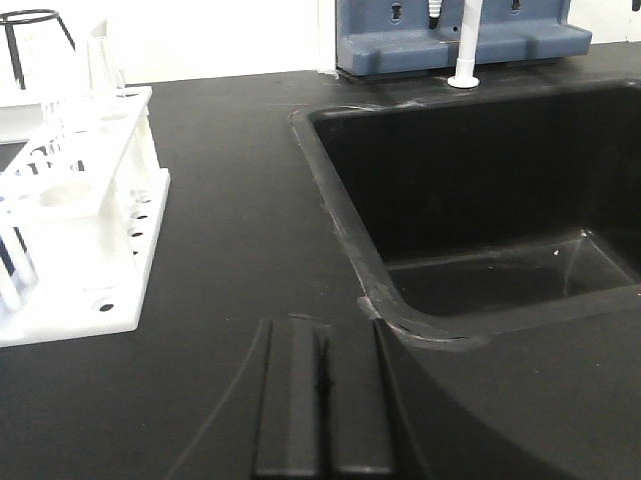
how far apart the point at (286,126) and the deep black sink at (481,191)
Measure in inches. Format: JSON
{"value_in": 12.7}
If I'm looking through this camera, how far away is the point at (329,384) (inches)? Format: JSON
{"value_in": 3.7}
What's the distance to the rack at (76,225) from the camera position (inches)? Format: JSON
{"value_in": 11.9}
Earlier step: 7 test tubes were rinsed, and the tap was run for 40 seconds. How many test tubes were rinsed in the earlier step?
In the earlier step, 7 test tubes were rinsed.
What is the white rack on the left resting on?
The dark countertop
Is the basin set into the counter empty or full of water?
Empty
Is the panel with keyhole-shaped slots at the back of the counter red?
No, it's blue.
